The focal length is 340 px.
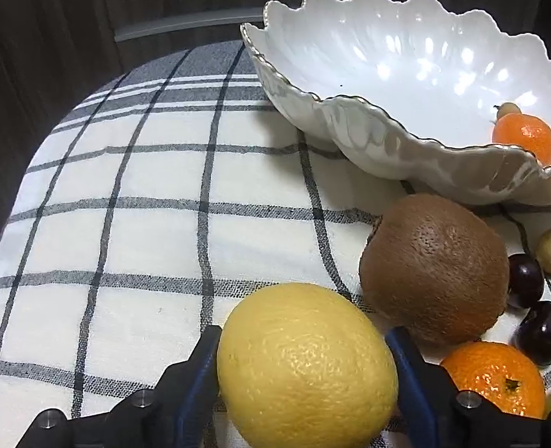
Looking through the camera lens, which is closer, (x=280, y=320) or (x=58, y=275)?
(x=280, y=320)

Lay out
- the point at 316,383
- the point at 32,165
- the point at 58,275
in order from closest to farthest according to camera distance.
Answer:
the point at 316,383 → the point at 58,275 → the point at 32,165

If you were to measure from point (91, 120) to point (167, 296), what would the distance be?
210mm

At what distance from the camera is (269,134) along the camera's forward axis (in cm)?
23.0

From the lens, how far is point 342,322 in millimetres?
92

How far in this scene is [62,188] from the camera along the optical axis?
21.0 cm

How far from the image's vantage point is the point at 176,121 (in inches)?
9.88

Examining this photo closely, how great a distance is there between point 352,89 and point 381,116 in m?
0.15

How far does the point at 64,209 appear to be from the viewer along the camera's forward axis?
0.641 ft

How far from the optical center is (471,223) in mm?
115

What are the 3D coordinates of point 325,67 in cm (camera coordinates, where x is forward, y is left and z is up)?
(26.6, -3.9, 13.3)

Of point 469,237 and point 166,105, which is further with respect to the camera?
point 166,105

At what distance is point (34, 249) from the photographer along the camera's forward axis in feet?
0.57

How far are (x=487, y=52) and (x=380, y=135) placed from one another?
0.827 ft

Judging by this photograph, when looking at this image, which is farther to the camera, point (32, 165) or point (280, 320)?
point (32, 165)

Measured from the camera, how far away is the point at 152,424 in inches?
2.67

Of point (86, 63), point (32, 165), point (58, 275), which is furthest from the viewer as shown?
point (86, 63)

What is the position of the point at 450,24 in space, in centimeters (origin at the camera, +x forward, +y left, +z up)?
(27.5, -17.4, 21.1)

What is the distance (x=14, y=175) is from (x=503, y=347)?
1.13 metres

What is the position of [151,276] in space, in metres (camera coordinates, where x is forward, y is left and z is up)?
(0.159, 0.061, -0.025)

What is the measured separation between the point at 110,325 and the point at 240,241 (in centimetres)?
7.7

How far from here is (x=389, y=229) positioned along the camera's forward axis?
4.72 inches

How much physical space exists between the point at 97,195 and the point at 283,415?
184 mm
